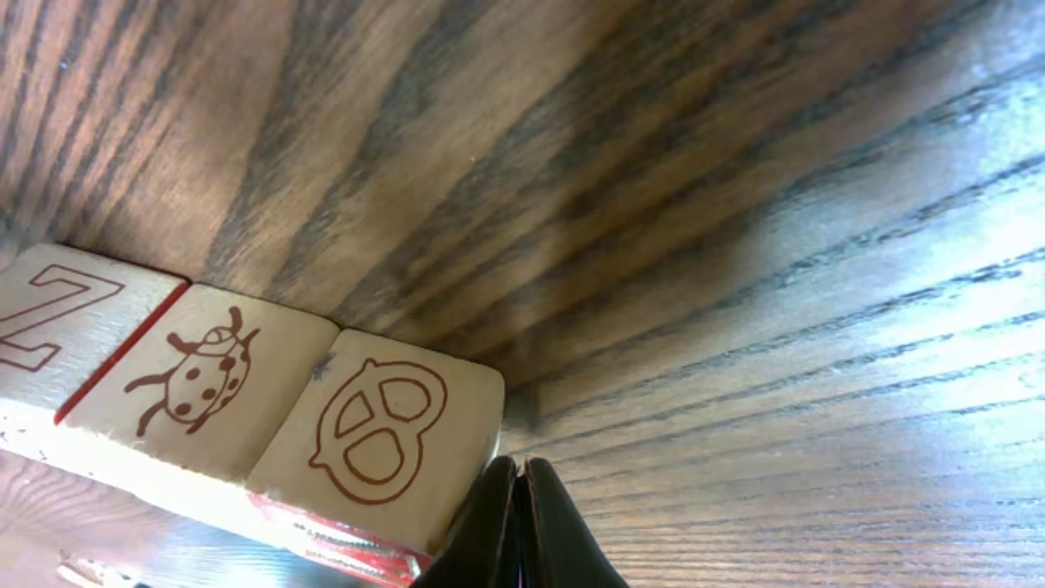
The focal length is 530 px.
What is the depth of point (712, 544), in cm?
11.4
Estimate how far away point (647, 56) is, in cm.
4.7
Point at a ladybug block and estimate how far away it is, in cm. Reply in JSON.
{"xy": [204, 381], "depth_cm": 8.4}
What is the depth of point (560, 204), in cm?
6.1
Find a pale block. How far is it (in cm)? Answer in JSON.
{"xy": [382, 448], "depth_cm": 8.0}
